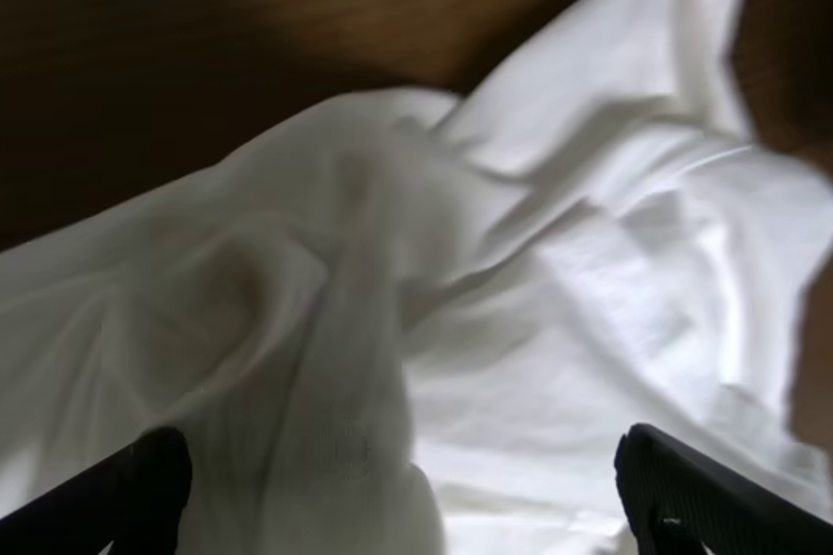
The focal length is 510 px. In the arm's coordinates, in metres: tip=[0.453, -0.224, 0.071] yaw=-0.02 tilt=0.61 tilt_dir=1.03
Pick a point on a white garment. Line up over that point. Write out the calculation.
White garment: at (458, 282)
Spot straight below the gripper: (330, 392)
Offset right in the image: about 0.042 m
Offset up in the image: about 0.036 m
Image right, in the arm's axes = (cos(yaw), sin(yaw)) = (cos(-0.02), sin(-0.02)) = (1.000, -0.020)
Image up, in the arm's axes = (-sin(yaw), cos(yaw)) = (0.020, 1.000)
Move = offset right * image right + offset up * image up = 0.042 * (1.000, -0.020) + 0.036 * (0.020, 1.000) = (0.043, 0.035) m
Target = tip + move = (0.453, -0.224) + (0.043, 0.035) = (0.496, -0.189) m
Length of the move = sqrt(0.043^2 + 0.035^2) = 0.055 m
Already lined up (within 0.02 m)? 0.055 >= 0.02, so no
